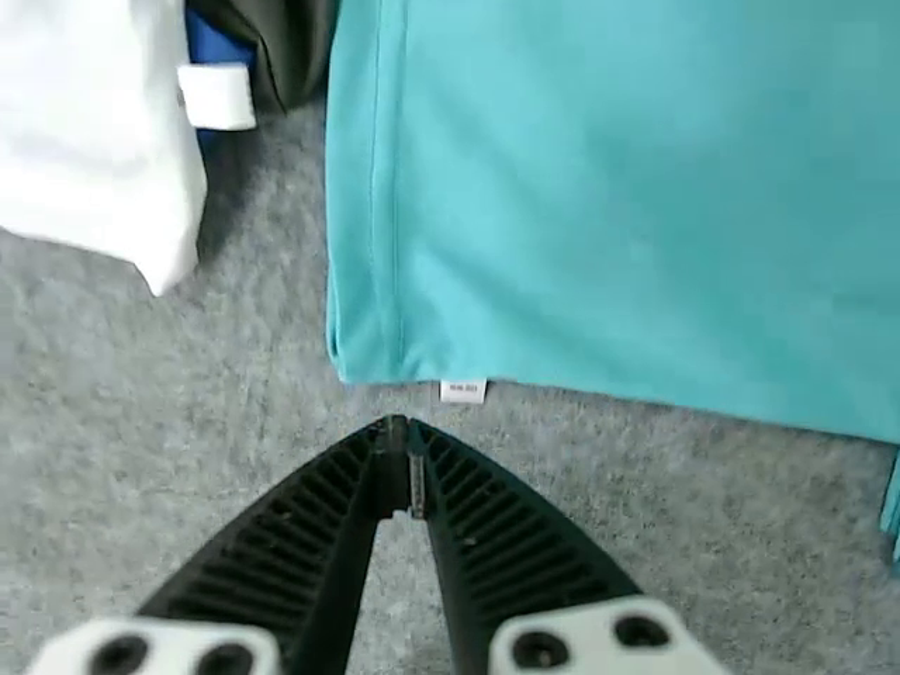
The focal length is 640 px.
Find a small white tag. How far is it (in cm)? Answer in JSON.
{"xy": [460, 391], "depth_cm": 20.5}
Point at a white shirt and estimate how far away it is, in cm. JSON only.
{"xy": [85, 142], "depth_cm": 15.8}
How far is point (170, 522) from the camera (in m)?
0.22
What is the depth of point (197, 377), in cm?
20.5
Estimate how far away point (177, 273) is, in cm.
18.4
